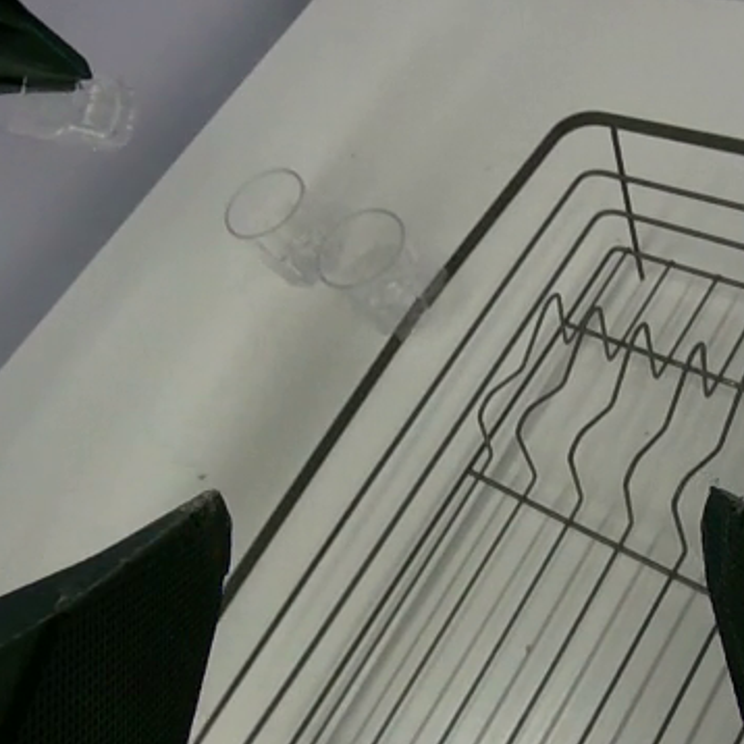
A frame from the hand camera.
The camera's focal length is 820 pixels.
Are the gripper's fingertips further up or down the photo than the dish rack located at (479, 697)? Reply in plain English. In the photo, the gripper's fingertips appear further up.
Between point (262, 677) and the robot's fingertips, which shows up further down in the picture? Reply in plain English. Point (262, 677) is further down in the picture.
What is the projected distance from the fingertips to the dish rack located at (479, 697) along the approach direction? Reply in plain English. It's 7.4cm.
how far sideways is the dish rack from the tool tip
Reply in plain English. Maybe 0.6cm right.
